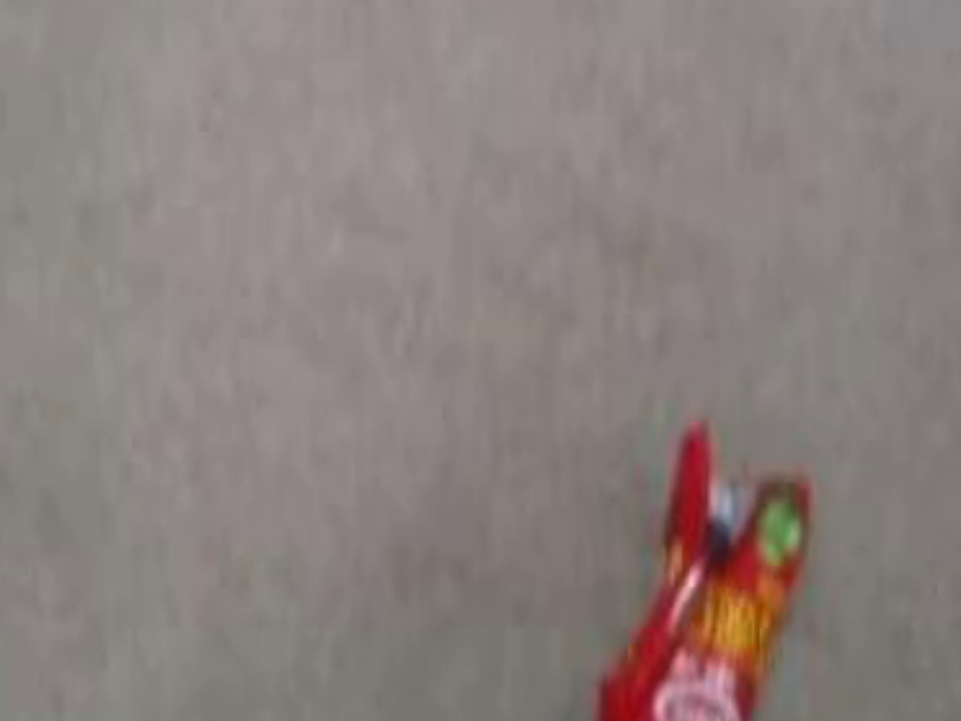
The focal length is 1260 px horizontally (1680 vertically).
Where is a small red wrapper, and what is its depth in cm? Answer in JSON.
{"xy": [706, 629], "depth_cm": 30.2}
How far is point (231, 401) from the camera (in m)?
0.33
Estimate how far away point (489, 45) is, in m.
0.39
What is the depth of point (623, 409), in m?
0.34
